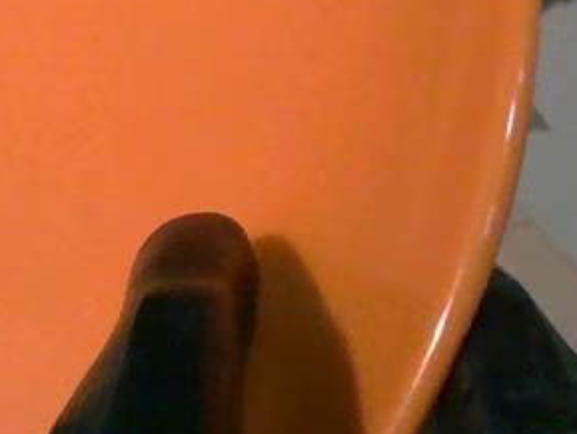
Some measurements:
Query: Could you tell me how far apart the spot at (358, 213) and the spot at (182, 173) really are? Roughly is fine.
Result: That's roughly 40 millimeters.
Query: hey which is further back, the spot at (40, 271) or the spot at (292, 133)
Result: The spot at (40, 271), by depth.
Query: For the spot at (182, 173) and the spot at (358, 213), whose distance to the camera is larger?
Result: Farther: the spot at (182, 173)
Query: Depth to the spot at (102, 113), please. Roughly is fine.
Result: 145 millimeters.
